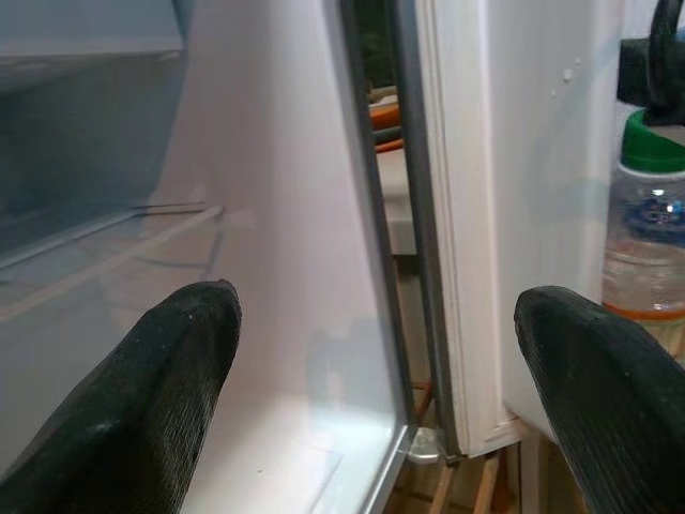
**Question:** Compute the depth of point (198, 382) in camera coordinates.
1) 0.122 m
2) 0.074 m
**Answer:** 2

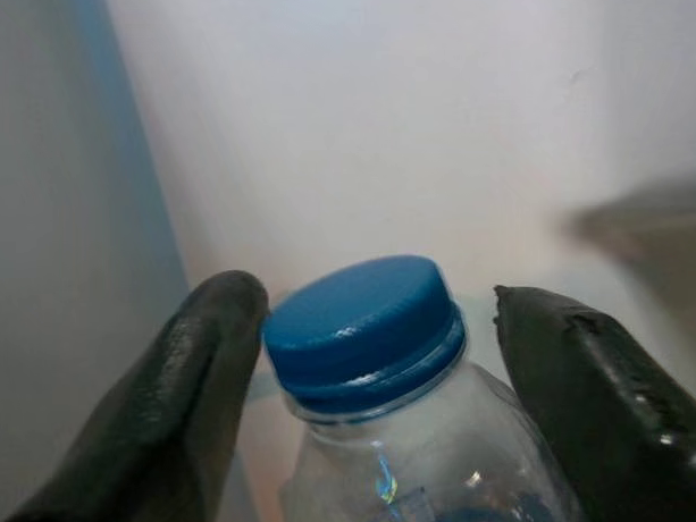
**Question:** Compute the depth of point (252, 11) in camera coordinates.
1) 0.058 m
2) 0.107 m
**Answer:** 2

